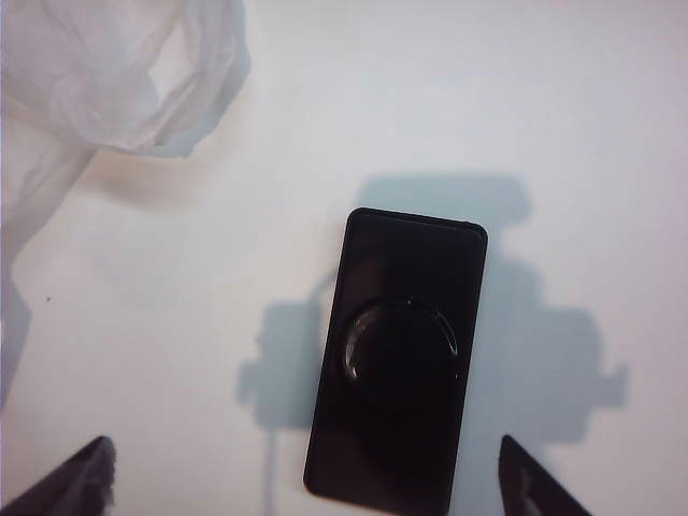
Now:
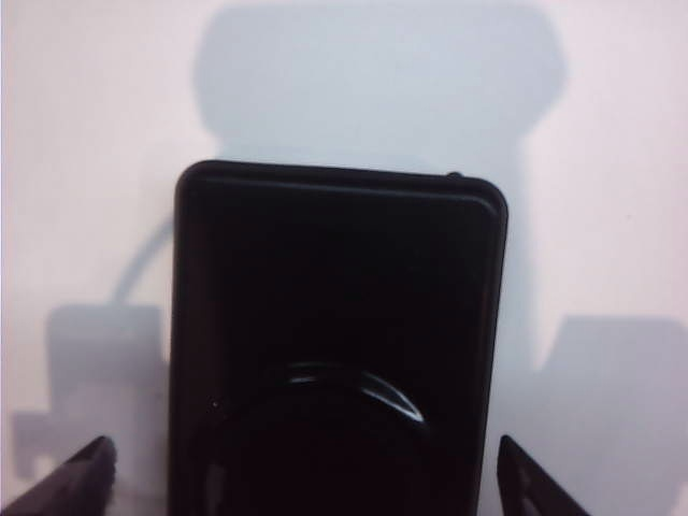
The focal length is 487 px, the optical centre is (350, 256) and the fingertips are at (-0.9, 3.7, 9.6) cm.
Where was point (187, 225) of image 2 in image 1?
[352, 233]
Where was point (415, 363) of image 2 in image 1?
[445, 296]
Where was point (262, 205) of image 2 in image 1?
[384, 227]
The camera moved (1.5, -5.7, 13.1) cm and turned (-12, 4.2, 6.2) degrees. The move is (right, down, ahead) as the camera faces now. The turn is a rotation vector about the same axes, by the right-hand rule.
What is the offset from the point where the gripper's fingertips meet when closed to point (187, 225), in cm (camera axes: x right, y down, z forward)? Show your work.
Same point in image 1: (352, 233)
Lens distortion: small
With the camera's turn undone = (352, 233) rotated by (12, -4.2, -6.2) degrees = (307, 130)
Disparity in x = 307 - 187 = 120 px
Pixels from centre = 307 - 350 = -43 px
Depth = (focal length · move right - pixels from centre · move ahead) / disparity = (487 · 1.5 - (-43) · 13.1) / 120 = (730.5 - (-563.3)) / 120 = 1293.8 / 120 = 10.8 cm
Right of the camera = (x - centre x) · depth / focal length = (187 - 350) · 10.8 / 487 = -3.6 cm
Down from the camera = (y - centre y) · depth / focal length = (225 - 256) · 10.8 / 487 = -0.7 cm
From the fingertips = (right, down, depth) - fingertips = (-3.6, -0.7, 10.8) - (-0.9, 3.7, 9.6) = (-2.7, -4.4, 1.2) cm
Is that point where the fingertips would close? no
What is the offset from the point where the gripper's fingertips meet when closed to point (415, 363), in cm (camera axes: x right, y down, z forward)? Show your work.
Same point in image 1: (445, 296)
Lens distortion: small
With the camera's turn undone = (445, 296) rotated by (12, -4.2, -6.2) degrees = (407, 185)
Disparity in y = 185 - 363 = -178 px
Pixels from centre = 185 - 256 = -71 px
Depth = (focal length · move down - pixels from centre · move ahead) / disparity = (487 · (-5.7) - (-71) · 13.1) / (-178) = (-2775.9 - (-930.1)) / (-178) = -1845.8 / (-178) = 10.4 cm
Right of the camera = (x - centre x) · depth / focal length = (415 - 350) · 10.4 / 487 = 1.4 cm
Down from the camera = (y - centre y) · depth / focal length = (363 - 256) · 10.4 / 487 = 2.3 cm
From the fingertips = (right, down, depth) - fingertips = (1.4, 2.3, 10.4) - (-0.9, 3.7, 9.6) = (2.3, -1.4, 0.8) cm
Is that point where the fingertips would close? maybe
